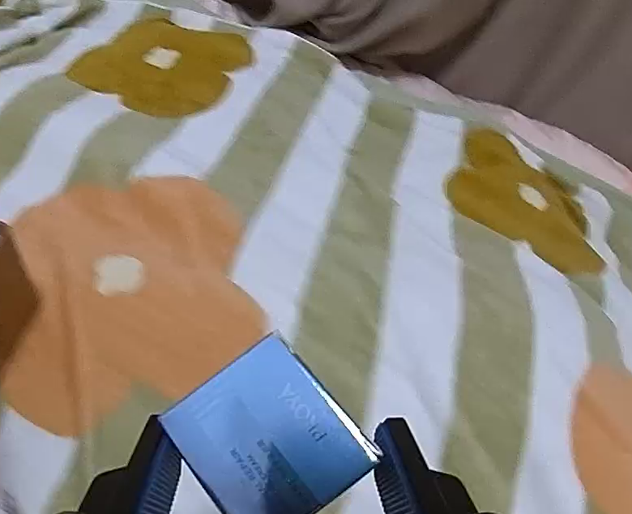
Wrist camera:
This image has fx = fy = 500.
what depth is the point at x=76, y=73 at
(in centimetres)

roughly 60.7 cm

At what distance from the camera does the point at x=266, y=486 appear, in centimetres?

roughly 9.2 cm

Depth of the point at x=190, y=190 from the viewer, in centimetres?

roughly 49.2 cm

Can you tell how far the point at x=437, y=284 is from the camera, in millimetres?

roughly 448 mm

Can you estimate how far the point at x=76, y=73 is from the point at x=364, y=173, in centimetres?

roughly 41.9 cm

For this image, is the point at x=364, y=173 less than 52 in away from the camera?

yes

